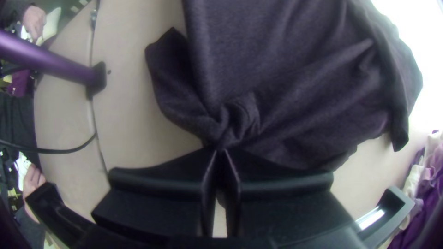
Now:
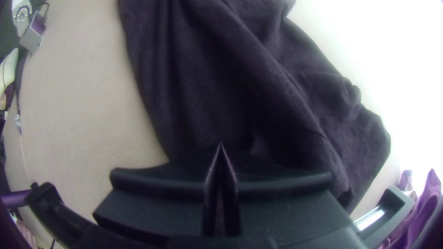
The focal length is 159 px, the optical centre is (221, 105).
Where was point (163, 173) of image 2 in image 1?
on the gripper
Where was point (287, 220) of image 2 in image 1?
on the gripper
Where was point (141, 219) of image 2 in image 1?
on the gripper
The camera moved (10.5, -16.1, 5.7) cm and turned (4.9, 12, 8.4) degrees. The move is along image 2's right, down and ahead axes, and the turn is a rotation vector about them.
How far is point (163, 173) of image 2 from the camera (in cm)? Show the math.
Match in image 1: it moves with the camera, so can't triangulate
Depth ≈ 4.5 cm
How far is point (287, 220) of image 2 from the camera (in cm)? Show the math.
Match in image 1: it moves with the camera, so can't triangulate
Depth ≈ 2.9 cm
